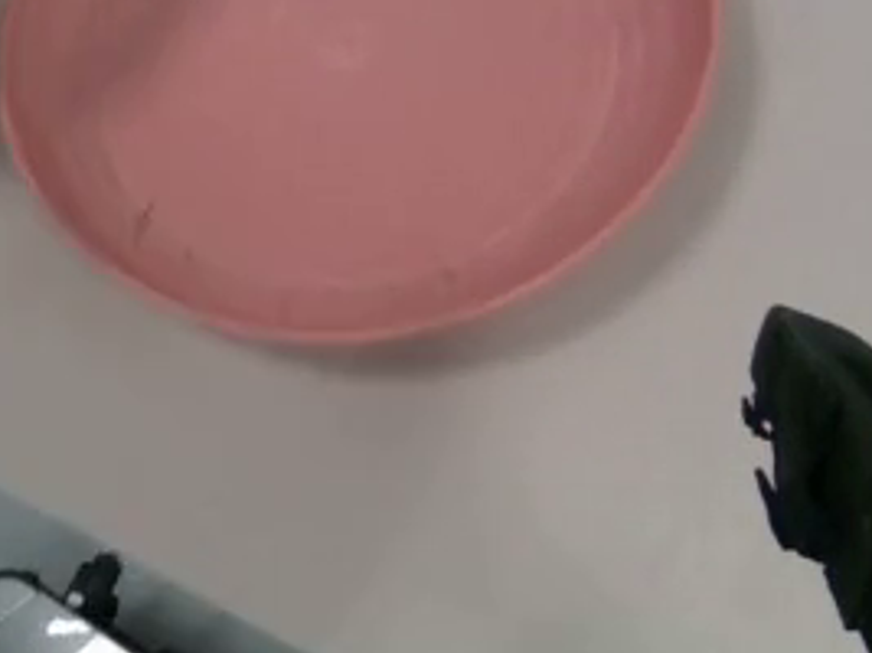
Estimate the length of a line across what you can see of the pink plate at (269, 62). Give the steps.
Actual size ≈ 16.9 cm
Opposite edges: (1, 62), (713, 62)
Size in the image = 713 - 1 = 712 px
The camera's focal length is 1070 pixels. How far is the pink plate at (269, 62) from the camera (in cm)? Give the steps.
Depth = focal length * actual size / size in the image = 1070 * 16.9 / 712 = 25.4 cm
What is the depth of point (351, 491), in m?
0.23
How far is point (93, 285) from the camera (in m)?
0.26
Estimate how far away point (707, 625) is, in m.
0.21
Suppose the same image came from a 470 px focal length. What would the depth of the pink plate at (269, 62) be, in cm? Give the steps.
Depth = focal length * actual size / size in the image = 470 * 16.9 / 712 = 11.2 cm
